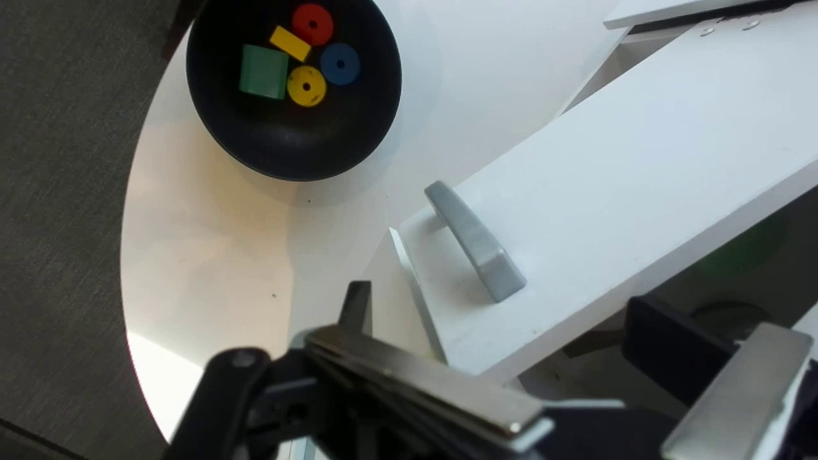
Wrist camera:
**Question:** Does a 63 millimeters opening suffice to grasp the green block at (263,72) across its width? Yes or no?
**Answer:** yes

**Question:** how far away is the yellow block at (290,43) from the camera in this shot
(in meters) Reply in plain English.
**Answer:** From the viewpoint of this photo, the yellow block at (290,43) is 0.399 meters away.

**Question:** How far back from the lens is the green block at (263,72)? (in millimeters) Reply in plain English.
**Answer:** Seen from the camera, the green block at (263,72) lies at a depth of 402 millimeters.

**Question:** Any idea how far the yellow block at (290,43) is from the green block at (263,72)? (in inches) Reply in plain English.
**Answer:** Taking depth into account, the yellow block at (290,43) and the green block at (263,72) are 1.3 inches apart.

